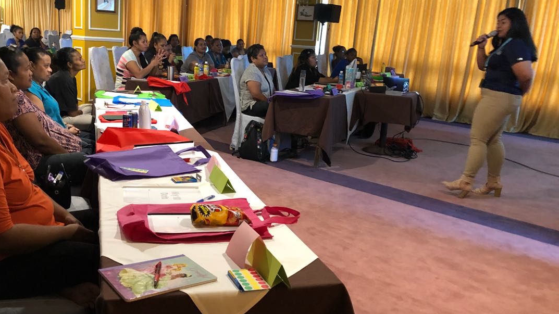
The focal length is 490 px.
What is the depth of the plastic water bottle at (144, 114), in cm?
258.0
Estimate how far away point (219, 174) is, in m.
1.758
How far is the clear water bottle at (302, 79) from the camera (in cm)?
474.6
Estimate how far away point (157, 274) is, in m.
1.159
